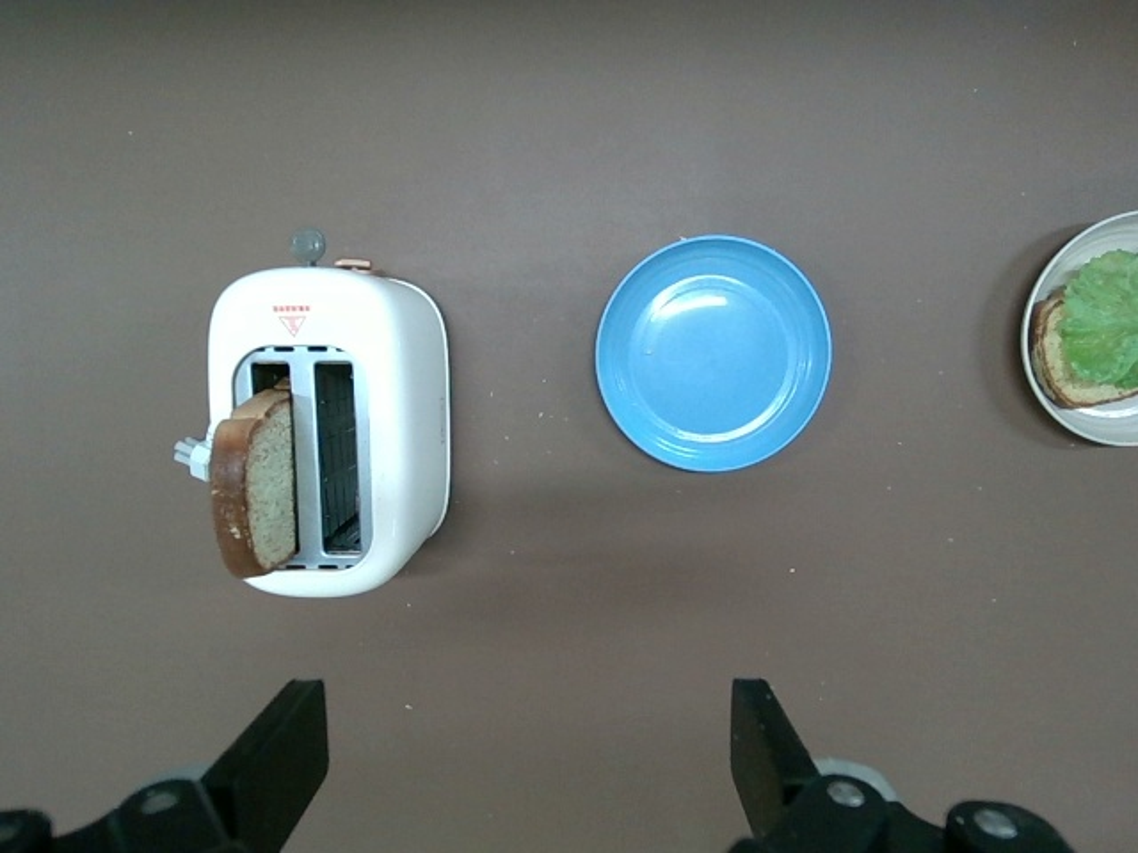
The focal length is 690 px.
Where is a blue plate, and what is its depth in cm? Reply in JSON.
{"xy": [713, 338], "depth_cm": 59.4}
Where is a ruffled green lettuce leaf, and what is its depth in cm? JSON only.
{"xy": [1099, 301], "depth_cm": 55.9}
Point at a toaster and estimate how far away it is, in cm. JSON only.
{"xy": [352, 336], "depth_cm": 44.1}
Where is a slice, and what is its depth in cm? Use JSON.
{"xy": [251, 462], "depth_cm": 39.0}
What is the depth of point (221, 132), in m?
0.58
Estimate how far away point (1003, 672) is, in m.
0.64
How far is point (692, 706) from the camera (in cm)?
64.7
